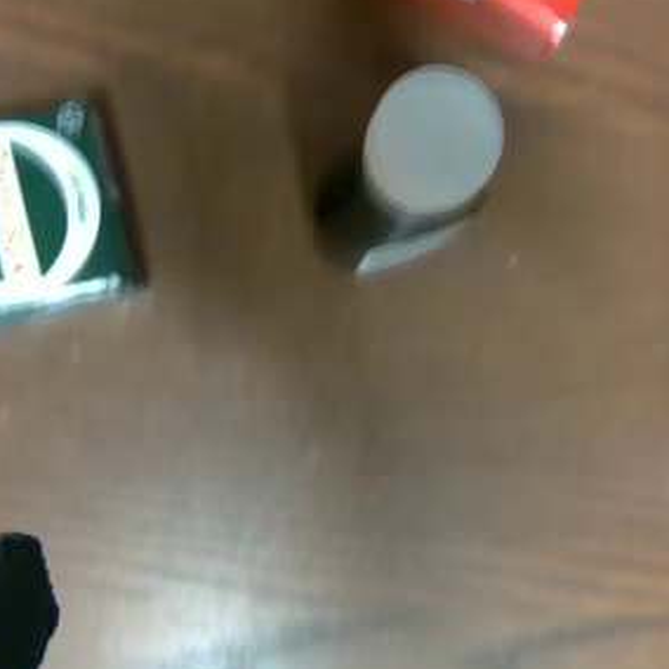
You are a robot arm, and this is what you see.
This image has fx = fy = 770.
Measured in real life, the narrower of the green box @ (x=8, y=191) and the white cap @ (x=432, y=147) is the white cap.
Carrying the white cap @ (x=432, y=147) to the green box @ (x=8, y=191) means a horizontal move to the left in the frame.
